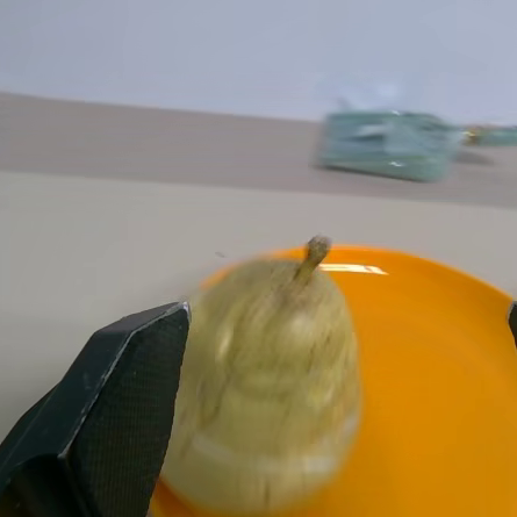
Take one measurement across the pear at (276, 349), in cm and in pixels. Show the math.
Actual size: about 7.4 cm
Endpoints: (247, 516), (293, 259)
Size in pixels = sqrt((293 - 247)^2 + (516 - 259)^2) = 261 px
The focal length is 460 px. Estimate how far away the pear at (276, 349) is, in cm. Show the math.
Depth = focal length * actual size / size in pixels = 460 * 7.4 / 261 = 13.0 cm
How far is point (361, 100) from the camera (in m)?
0.522
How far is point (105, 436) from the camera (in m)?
0.064
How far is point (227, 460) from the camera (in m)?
0.124
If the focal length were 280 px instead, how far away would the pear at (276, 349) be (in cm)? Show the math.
Depth = focal length * actual size / size in pixels = 280 * 7.4 / 261 = 7.9 cm
